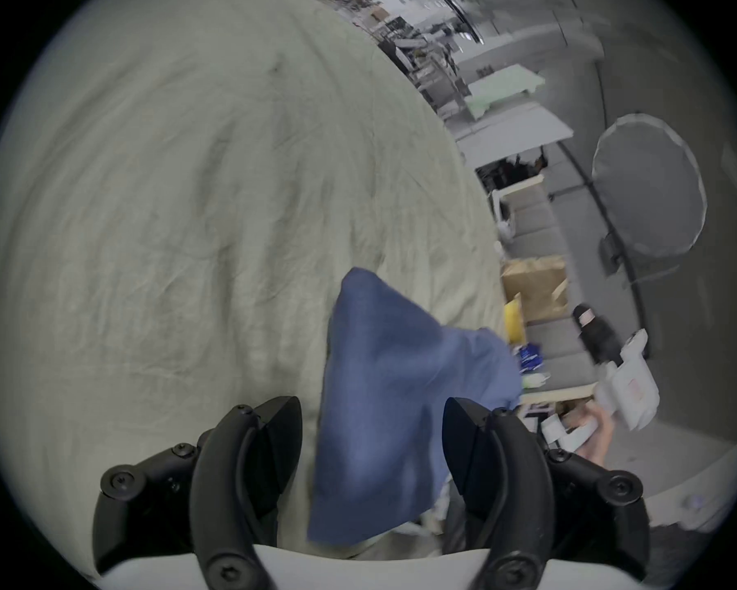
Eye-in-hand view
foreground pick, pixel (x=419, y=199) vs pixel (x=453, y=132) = pixel (x=419, y=199)
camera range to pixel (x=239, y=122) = 4.1in
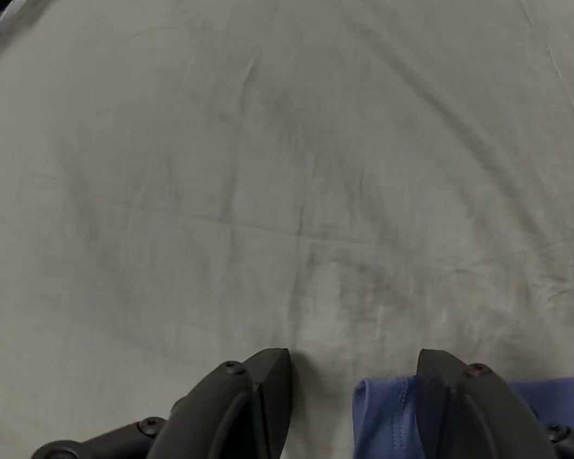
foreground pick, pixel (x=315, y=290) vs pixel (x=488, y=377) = pixel (x=488, y=377)
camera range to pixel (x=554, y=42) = 6.0in
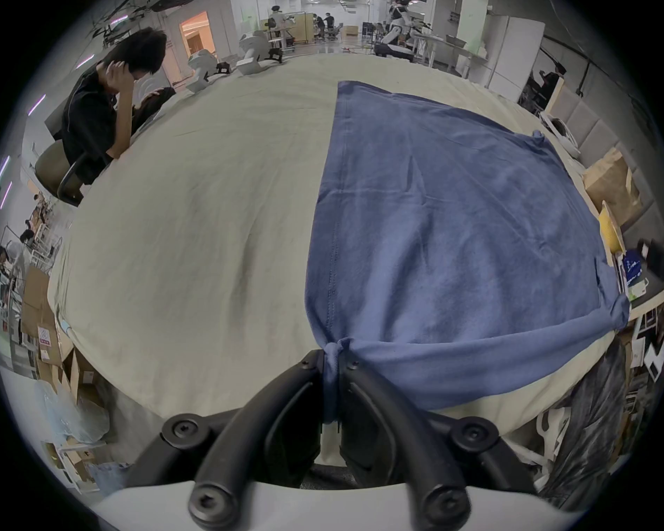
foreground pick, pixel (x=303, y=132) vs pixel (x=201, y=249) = pixel (x=201, y=249)
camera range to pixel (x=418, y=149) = 7.7in
